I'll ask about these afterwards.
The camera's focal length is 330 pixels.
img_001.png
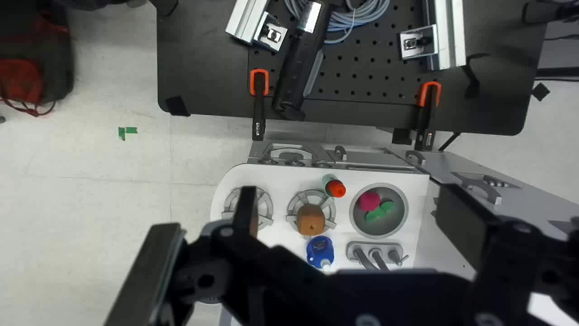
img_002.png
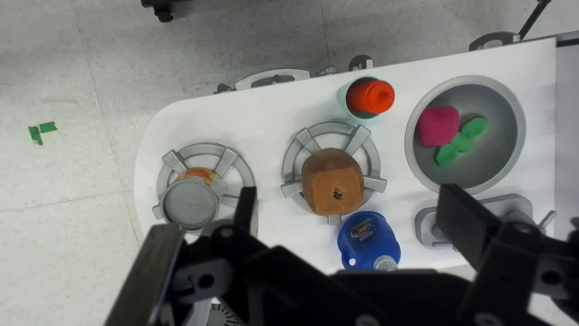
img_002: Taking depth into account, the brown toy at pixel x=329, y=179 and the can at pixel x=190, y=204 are 6.5 in apart.
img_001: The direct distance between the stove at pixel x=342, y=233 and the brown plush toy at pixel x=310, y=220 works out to 5.2 in.
